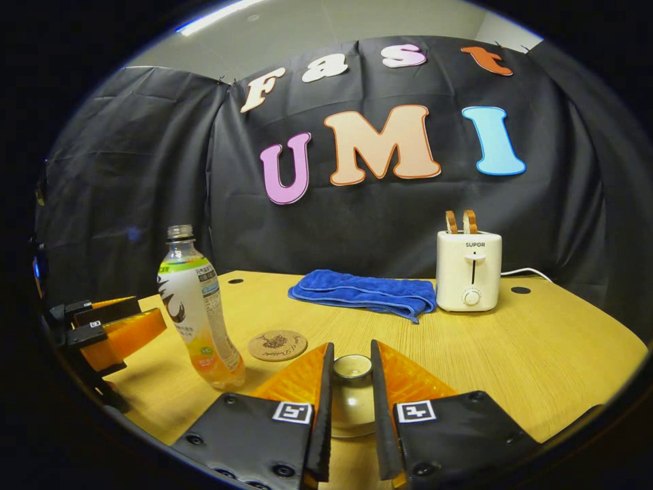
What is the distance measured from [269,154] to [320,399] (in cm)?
101.6

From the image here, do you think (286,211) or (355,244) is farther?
(286,211)

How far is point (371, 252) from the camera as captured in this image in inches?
28.84

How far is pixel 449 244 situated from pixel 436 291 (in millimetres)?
122

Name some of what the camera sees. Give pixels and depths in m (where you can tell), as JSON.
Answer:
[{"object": "wooden table", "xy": [530, 347]}, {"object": "bottle", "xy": [201, 309], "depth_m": 0.159}, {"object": "white toaster", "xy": [469, 269], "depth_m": 0.325}, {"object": "round cork coaster", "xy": [277, 345], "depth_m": 0.292}, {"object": "folded blue towel", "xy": [364, 294], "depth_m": 0.447}]

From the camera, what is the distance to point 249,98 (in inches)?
39.65

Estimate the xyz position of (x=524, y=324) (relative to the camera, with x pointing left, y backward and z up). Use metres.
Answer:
(-0.334, -0.235, -0.155)

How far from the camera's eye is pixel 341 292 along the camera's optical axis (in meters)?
0.471

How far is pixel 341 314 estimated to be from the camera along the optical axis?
1.353 ft

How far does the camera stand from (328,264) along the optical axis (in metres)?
0.794

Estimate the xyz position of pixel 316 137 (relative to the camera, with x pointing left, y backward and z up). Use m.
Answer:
(0.053, -0.780, 0.485)

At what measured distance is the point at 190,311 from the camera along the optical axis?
15.2 cm

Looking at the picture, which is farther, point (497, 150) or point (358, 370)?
point (497, 150)

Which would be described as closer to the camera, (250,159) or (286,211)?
(286,211)

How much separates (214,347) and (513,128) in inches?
37.99

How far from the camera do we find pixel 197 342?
6.15 inches

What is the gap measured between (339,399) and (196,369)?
168 millimetres

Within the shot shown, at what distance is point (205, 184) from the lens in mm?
1027
